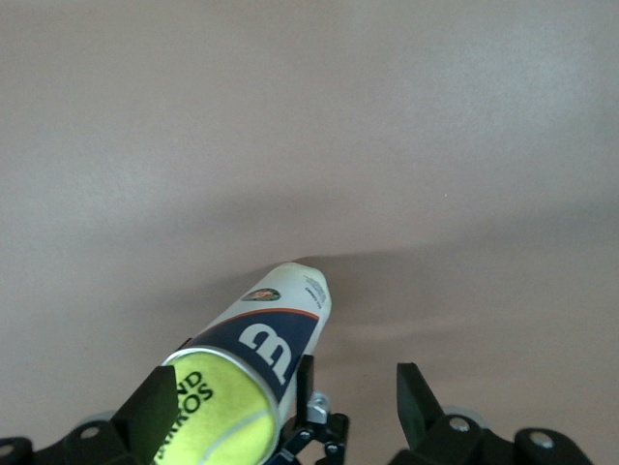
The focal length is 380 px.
Prompt: In the tool frame, what is the left/right and up/down move toward the ball at (208, 417)? [cm] A rough figure will do.
Response: Left by 4 centimeters, then down by 3 centimeters

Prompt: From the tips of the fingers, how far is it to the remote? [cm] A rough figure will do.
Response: I can't find the remote in this picture.

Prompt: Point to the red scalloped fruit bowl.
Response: I don't see any red scalloped fruit bowl in this image.

